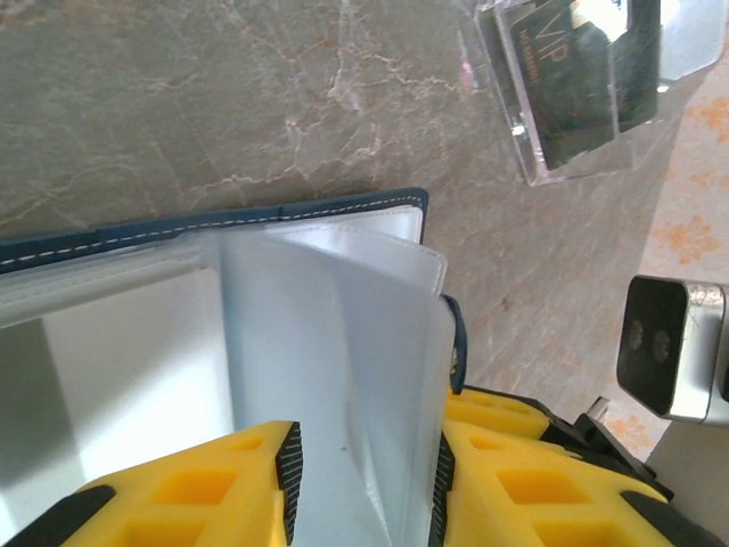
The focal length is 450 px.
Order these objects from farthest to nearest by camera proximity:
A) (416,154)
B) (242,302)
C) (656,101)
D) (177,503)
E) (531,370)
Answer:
(531,370), (656,101), (416,154), (242,302), (177,503)

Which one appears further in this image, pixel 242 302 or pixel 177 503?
pixel 242 302

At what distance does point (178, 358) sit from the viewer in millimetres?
103

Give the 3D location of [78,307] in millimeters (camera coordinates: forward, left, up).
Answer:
(85, 54, -6)

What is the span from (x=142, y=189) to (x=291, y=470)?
67 millimetres

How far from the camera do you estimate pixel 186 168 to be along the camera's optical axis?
103 millimetres

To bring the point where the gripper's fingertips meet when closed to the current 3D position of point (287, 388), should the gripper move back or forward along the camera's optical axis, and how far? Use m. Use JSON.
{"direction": "forward", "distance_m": 0.020}

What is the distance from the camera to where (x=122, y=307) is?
0.091 metres

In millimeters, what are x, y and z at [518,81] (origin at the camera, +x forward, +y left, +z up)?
(188, -68, 82)

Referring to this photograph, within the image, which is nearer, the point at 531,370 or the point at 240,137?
the point at 240,137

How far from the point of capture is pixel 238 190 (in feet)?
0.377

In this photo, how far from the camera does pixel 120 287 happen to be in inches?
3.56

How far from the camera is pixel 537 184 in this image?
238 millimetres

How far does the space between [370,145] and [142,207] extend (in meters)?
0.074

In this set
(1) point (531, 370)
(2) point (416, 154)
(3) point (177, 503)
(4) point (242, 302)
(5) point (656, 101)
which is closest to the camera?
(3) point (177, 503)

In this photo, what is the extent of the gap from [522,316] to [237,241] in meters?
0.228

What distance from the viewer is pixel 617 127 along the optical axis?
20.2 cm

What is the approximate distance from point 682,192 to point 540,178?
0.395 meters

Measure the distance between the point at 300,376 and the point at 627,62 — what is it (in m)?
0.183

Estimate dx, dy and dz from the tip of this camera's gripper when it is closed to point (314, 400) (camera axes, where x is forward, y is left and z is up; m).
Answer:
(0.018, 0.012, 0.003)

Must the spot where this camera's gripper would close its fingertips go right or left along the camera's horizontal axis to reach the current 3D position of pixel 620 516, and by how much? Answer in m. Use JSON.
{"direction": "right", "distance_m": 0.032}

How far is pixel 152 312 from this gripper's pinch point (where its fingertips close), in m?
0.053

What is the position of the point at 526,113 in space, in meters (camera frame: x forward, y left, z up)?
(0.201, -0.076, 0.073)

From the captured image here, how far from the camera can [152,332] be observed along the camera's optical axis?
0.317ft

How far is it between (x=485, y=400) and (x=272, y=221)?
0.104 metres

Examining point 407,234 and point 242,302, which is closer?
point 242,302

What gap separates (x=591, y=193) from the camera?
1.049 feet
